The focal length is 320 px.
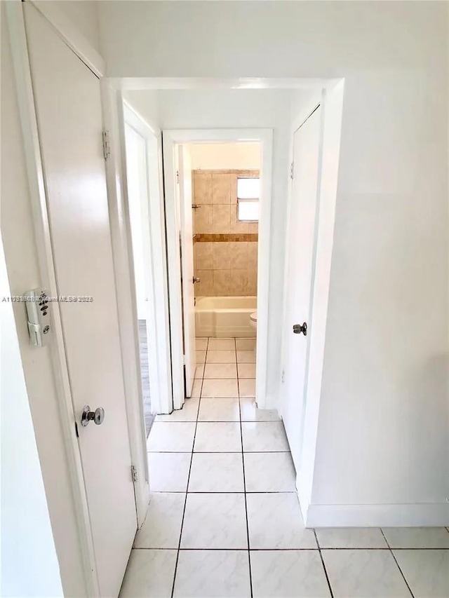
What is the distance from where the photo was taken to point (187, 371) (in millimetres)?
2674

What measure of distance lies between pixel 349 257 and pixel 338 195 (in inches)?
9.8

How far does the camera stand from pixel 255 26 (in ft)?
3.68

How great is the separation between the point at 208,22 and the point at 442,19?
2.63 ft

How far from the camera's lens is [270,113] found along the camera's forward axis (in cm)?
207

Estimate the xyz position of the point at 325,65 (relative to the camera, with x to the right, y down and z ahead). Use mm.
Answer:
(355, -823, 1142)

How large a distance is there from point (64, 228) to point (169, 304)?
4.82 ft

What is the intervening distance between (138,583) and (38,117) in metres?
1.75

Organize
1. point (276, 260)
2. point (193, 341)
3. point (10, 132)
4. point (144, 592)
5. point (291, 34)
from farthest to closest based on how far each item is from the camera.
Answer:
point (193, 341) > point (276, 260) > point (144, 592) > point (291, 34) > point (10, 132)

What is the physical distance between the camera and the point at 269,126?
2082 millimetres

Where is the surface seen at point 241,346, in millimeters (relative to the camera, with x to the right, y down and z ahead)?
(200, 554, 3762)

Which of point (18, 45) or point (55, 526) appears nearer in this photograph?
point (18, 45)

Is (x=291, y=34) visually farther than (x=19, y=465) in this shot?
Yes

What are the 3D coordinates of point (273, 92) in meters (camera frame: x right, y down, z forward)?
(0.31, -1.29, 2.02)

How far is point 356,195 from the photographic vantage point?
1.24 m

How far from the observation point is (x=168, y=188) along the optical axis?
2160 mm

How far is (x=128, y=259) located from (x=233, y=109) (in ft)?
4.31

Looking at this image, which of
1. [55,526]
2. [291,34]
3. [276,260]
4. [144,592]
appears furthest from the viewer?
[276,260]

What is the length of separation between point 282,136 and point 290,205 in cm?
46

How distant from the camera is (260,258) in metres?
2.29

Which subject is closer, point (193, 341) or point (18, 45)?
point (18, 45)

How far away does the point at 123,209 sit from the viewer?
53.1 inches

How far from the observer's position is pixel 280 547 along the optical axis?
59.4 inches
